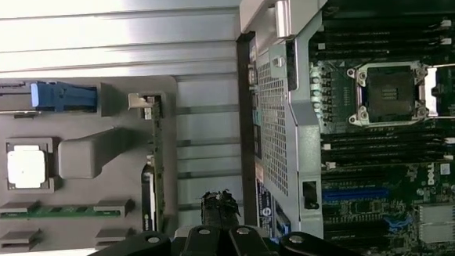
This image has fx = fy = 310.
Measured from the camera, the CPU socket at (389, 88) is 36.3 cm away.
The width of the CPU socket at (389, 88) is 8.2 cm.
